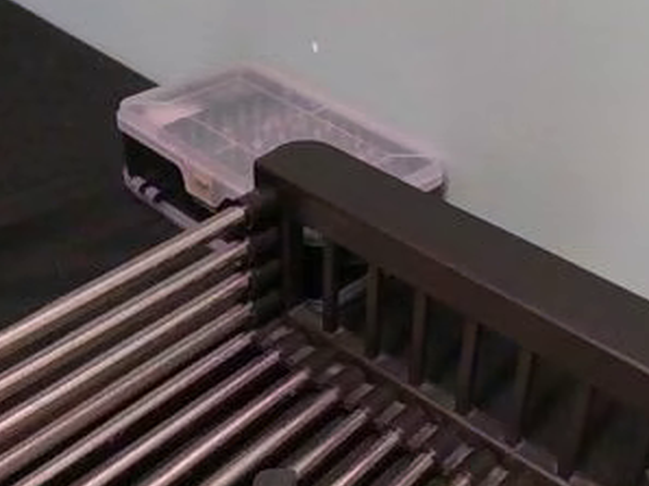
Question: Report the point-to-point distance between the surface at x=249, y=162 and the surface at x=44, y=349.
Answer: approximately 15.5 centimetres

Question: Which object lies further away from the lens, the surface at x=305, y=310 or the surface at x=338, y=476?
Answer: the surface at x=305, y=310

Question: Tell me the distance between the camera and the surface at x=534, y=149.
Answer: approximately 37.8 centimetres

